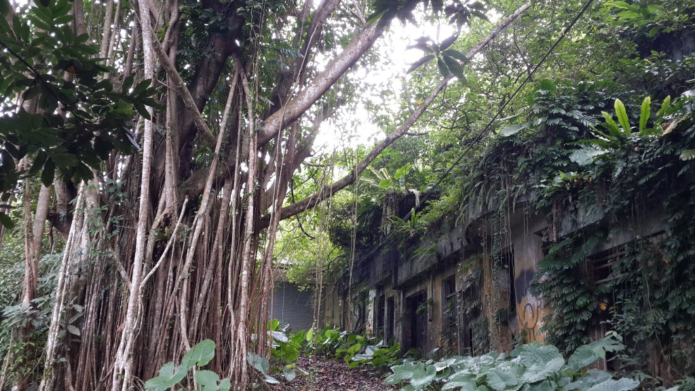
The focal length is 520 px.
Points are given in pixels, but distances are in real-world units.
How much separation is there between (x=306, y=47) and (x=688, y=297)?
4.08m

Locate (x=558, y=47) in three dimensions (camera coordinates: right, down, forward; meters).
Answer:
(2.75, -1.93, 6.79)

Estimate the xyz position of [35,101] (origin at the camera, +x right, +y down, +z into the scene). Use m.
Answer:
(-1.92, -0.58, 3.21)

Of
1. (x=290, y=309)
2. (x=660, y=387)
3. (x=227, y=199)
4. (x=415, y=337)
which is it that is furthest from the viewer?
(x=290, y=309)

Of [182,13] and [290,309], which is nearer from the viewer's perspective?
[182,13]

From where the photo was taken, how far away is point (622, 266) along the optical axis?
463cm

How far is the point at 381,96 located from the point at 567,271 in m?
3.49

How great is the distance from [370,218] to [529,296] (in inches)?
185

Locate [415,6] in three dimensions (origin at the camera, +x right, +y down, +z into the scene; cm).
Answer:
(25, -71, 196)

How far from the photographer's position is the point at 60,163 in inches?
65.2

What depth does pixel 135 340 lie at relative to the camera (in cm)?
382

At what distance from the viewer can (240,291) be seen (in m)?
4.51

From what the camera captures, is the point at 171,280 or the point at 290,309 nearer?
the point at 171,280

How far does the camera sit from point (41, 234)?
4.30m

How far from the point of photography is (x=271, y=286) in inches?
191

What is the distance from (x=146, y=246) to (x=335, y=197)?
683 cm

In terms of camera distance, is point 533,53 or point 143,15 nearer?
point 143,15

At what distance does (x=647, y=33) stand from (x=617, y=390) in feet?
13.8

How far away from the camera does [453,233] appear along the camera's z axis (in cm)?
773

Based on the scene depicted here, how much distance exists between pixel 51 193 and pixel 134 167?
96 cm

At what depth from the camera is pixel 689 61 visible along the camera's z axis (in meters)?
4.97

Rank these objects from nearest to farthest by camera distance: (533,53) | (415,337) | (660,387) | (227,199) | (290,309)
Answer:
1. (660,387)
2. (227,199)
3. (533,53)
4. (415,337)
5. (290,309)

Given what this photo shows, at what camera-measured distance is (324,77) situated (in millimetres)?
4848
